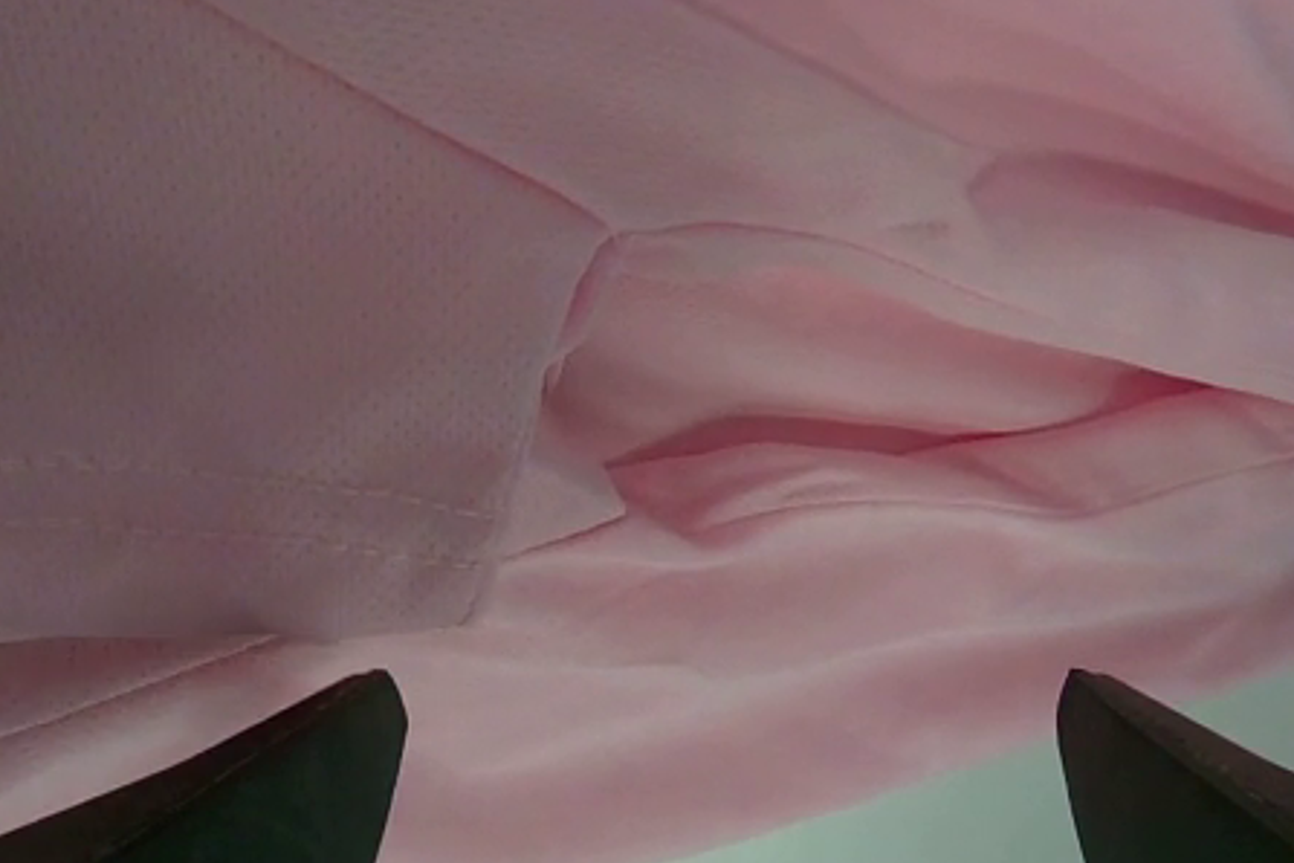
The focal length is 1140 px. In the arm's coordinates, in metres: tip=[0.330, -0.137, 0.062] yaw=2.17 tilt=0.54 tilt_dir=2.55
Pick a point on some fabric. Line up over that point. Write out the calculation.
Fabric: pixel (716, 308)
Spot straight below the gripper: (615, 539)
Error right in the image ≈ 0.023 m
Error up in the image ≈ 0.028 m
Image right, in the arm's axes = (cos(yaw), sin(yaw)) = (cos(2.17), sin(2.17)) = (-0.564, 0.826)
Image up, in the arm's axes = (-sin(yaw), cos(yaw)) = (-0.826, -0.564)
Move = error right · image right + error up · image up = 0.023 · (-0.564, 0.826) + 0.028 · (-0.826, -0.564) = (-0.036, 0.003) m
New position = tip + move = (0.330, -0.137) + (-0.036, 0.003) = (0.294, -0.134) m
Length of the move = √((-0.036)² + 0.003²) = 0.036 m
Lined up before the move (within 0.02 m)? 0.036 ≥ 0.02, so no
